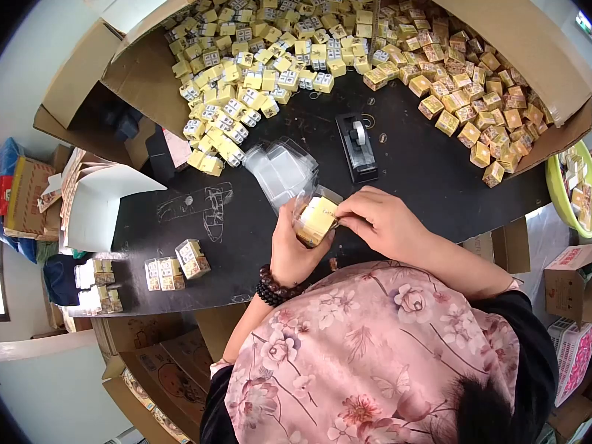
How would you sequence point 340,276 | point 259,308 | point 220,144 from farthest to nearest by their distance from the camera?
point 220,144 → point 340,276 → point 259,308

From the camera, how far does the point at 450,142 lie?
17.66 inches

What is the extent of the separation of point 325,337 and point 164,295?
0.536 metres

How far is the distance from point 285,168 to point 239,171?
0.405ft

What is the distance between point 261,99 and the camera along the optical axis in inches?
20.12

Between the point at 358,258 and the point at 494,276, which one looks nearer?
the point at 494,276

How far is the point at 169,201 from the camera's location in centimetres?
59.7

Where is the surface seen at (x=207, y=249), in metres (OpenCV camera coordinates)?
(-0.225, 0.068, 0.544)

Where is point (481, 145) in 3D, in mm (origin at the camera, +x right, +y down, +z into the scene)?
(460, -195, 402)

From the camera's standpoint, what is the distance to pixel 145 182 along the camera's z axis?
57.1 cm

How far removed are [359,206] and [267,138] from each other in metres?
0.381

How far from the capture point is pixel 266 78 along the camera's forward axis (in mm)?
488

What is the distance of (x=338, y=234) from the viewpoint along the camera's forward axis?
18.69 inches

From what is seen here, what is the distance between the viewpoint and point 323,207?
0.302 meters

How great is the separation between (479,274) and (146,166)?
998 millimetres

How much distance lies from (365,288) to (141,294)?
26.88 inches

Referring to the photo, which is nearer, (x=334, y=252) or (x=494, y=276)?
(x=494, y=276)

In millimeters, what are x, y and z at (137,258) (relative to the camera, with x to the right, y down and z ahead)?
(-517, 114, 597)

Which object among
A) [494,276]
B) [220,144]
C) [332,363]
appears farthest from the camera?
[220,144]

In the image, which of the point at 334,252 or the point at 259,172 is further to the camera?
the point at 259,172

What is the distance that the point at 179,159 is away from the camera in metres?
0.582

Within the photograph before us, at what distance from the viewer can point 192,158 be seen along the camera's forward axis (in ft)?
1.799

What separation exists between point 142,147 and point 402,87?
33.51 inches
